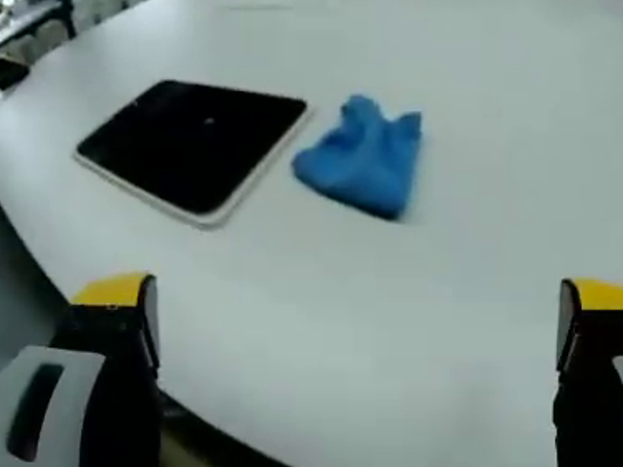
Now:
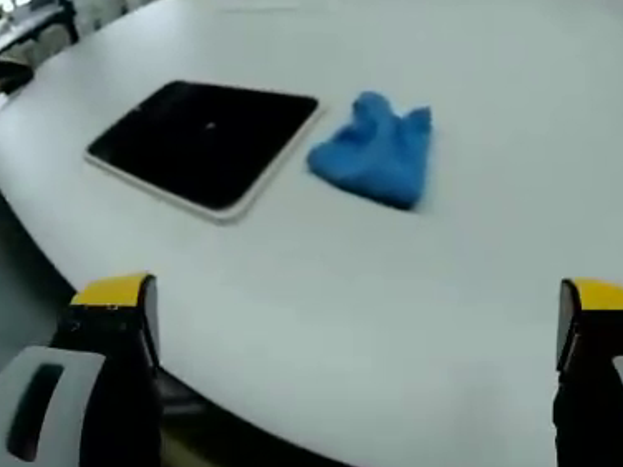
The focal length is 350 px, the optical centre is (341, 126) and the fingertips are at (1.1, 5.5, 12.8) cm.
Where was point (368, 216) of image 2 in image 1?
[354, 223]
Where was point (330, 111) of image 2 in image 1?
[318, 114]
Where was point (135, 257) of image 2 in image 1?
[122, 260]
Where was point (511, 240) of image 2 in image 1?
[500, 252]
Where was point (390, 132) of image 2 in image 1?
[377, 137]
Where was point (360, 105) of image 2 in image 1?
[348, 108]
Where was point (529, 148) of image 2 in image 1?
[523, 155]
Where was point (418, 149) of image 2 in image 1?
[406, 157]
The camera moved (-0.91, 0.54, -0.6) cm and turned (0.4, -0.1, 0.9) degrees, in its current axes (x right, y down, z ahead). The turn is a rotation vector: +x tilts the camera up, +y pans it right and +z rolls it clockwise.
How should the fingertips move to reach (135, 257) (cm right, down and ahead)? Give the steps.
Match in image 1: (122, 260)
Lens distortion: too large to triangulate
Estimated depth ≈ 20.6 cm
Right of the camera ≈ -14.8 cm
Down from the camera ≈ 9.4 cm
From the fingertips = (right, down, depth) - fingertips = (-14.8, 9.4, 20.6) - (1.1, 5.5, 12.8) = (-15.9, 3.9, 7.8) cm
If I closed now, would that point be between the fingertips? no
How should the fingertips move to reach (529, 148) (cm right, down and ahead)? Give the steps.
Match in image 1: (523, 155)
Lens distortion: too large to triangulate
Estimated depth ≈ 26.8 cm
Right of the camera ≈ 16.0 cm
Down from the camera ≈ 1.9 cm
From the fingertips = (right, down, depth) - fingertips = (16.0, 1.9, 26.8) - (1.1, 5.5, 12.8) = (14.9, -3.6, 14.0) cm
If I closed now, would that point be between the fingertips? no
